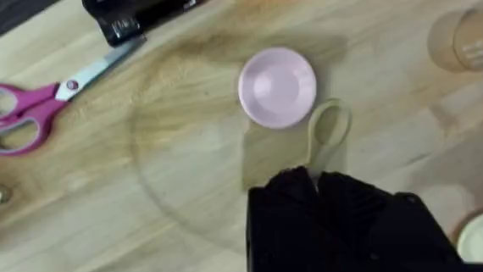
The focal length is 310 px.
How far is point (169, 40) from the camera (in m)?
0.32
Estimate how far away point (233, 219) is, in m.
0.35
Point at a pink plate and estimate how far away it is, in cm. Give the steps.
Location: (277, 87)
Opposite edges: (277, 47), (277, 128)
Span in pixels = 128 - 47 = 81 px
Real span ≈ 8.1 cm
Depth = focal length × real span / span in pixels = 310 × 8.1 / 81 = 31.0 cm
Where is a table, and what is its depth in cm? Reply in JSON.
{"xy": [185, 211], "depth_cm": 34.8}
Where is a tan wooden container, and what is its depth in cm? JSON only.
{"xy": [473, 38], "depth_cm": 28.3}
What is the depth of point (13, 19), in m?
0.32
